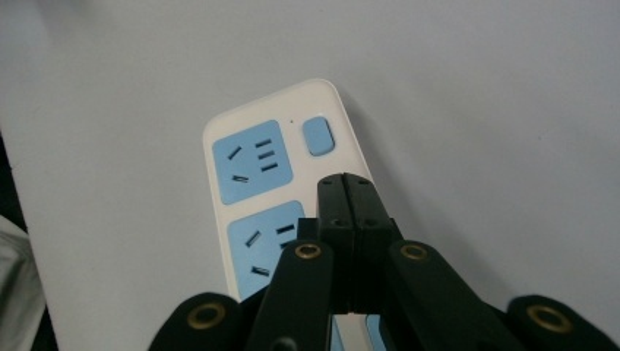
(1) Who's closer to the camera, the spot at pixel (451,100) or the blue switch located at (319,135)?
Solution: blue switch located at (319,135)
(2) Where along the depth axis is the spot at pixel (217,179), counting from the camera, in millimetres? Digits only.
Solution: 146
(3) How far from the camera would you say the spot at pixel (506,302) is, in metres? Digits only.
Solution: 0.131
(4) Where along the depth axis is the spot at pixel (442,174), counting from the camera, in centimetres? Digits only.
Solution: 15.4
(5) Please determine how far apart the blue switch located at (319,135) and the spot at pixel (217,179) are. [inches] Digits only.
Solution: 2.0
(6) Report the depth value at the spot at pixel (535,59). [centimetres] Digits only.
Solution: 16.2
